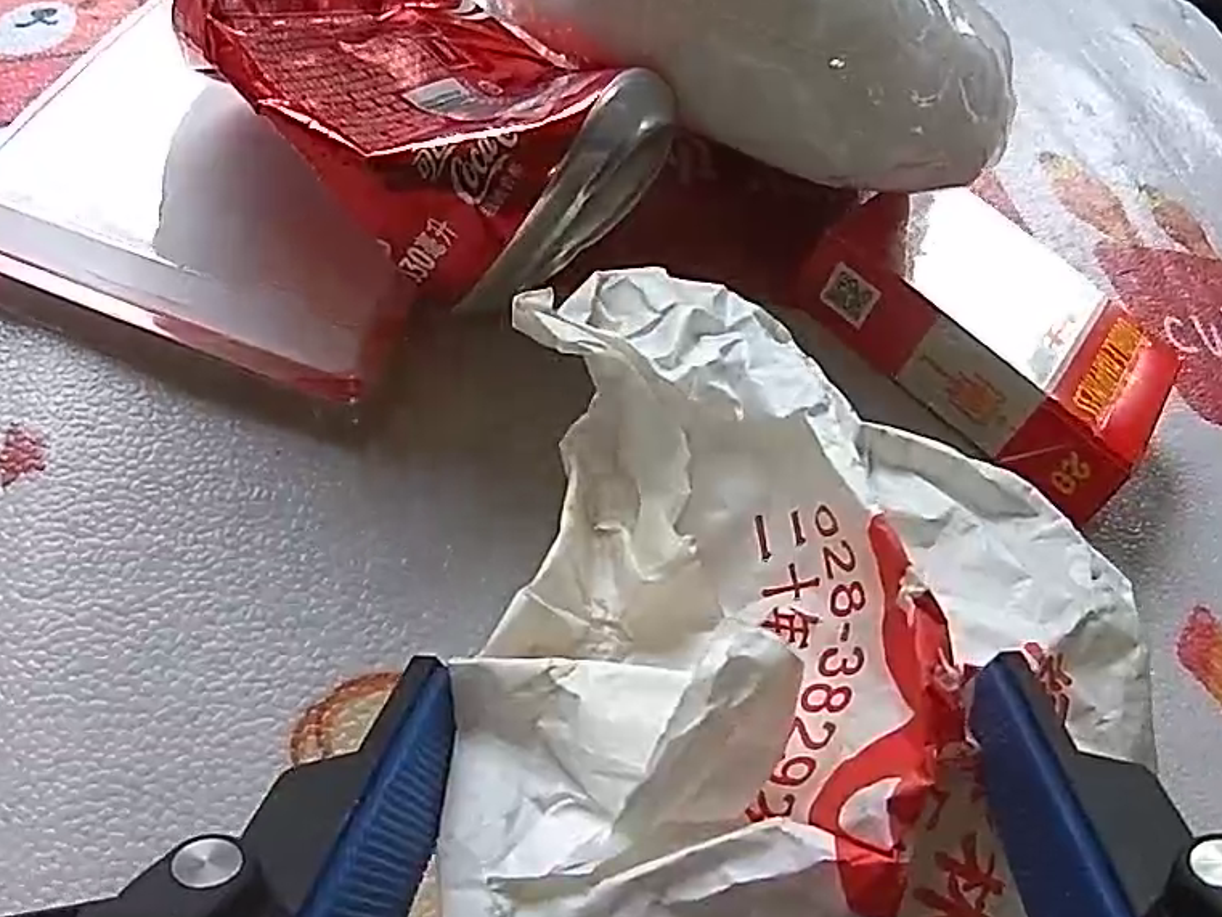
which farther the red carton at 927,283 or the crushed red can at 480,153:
the red carton
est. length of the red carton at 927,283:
9 centimetres
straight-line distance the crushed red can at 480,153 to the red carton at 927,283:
11 centimetres
